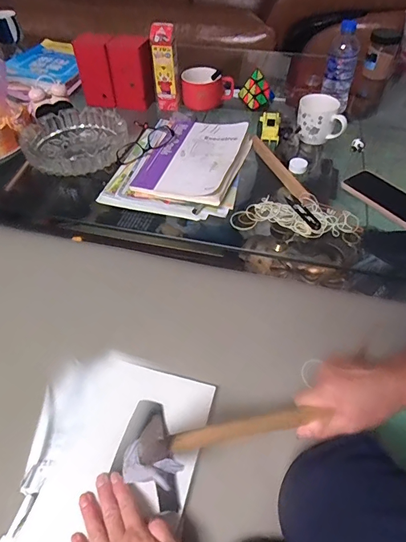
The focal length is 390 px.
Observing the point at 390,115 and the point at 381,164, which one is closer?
the point at 381,164

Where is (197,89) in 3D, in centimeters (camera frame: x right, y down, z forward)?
(-1.4, -43.1, 92.6)

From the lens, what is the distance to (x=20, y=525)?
1.392ft

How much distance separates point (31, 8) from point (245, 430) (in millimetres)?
2270

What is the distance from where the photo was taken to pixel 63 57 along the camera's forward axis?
3.824ft

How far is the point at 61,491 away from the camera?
447 mm

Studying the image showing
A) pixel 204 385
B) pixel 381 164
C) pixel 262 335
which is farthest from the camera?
pixel 381 164

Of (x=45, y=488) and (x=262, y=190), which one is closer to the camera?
(x=45, y=488)

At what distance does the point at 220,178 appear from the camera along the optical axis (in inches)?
27.90

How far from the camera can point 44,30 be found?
174.9 centimetres

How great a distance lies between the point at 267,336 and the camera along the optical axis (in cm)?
59.3

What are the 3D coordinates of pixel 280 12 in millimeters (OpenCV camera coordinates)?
(335, -1119, 1686)

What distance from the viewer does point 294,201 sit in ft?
2.36

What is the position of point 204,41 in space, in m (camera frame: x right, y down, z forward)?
(0.006, -0.974, 1.653)

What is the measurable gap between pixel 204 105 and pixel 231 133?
0.608 feet

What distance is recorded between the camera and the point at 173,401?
0.51m

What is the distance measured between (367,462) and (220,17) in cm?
183.8

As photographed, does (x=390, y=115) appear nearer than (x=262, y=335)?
No

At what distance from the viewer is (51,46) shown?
121.9cm

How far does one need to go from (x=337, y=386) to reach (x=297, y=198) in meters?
0.40

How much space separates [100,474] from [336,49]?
0.96m

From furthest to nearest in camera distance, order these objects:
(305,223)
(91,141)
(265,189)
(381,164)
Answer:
(381,164) > (265,189) > (91,141) > (305,223)

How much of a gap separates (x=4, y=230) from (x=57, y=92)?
0.33m
